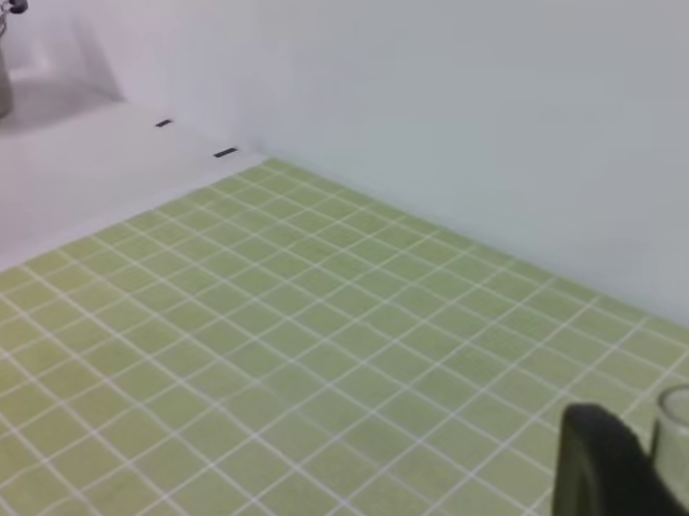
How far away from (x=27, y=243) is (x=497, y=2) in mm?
532

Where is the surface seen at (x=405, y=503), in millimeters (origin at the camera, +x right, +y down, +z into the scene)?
(41, 164, 536)

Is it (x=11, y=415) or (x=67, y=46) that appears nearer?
(x=11, y=415)

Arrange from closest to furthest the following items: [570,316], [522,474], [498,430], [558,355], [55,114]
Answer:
[522,474]
[498,430]
[558,355]
[570,316]
[55,114]

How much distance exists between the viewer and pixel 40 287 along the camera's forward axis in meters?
0.782

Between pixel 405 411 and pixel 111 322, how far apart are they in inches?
11.25

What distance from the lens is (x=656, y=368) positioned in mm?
649

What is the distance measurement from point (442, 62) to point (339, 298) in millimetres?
243

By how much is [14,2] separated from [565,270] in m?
0.929

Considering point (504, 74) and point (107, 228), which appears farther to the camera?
point (107, 228)

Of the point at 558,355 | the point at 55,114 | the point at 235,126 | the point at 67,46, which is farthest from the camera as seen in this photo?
the point at 67,46

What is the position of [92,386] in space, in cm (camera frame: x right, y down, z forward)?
(-20.2, 10.3, 65.2)

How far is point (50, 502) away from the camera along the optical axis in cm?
54.7

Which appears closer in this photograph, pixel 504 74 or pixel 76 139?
pixel 504 74

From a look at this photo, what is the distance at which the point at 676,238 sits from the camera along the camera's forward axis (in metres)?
0.677

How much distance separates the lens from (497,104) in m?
0.750

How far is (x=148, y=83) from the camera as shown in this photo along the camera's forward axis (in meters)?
1.167

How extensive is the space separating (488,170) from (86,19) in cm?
72.2

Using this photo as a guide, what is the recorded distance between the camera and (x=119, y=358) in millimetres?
683

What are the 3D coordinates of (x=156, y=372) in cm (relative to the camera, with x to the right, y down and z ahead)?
(-15.3, 9.4, 66.3)

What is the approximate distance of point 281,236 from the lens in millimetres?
851

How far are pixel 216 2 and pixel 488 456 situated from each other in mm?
657

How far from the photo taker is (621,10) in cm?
63.3
